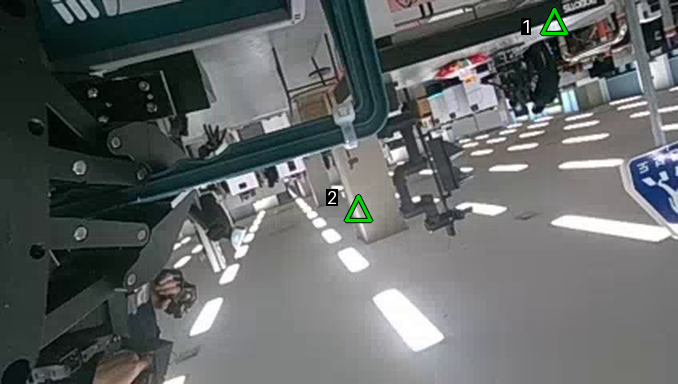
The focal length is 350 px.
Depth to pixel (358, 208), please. Maybe 5.50 m.
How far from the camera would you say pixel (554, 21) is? Depth: 1.53 m.
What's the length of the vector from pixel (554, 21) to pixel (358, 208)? About 4.14 m apart.
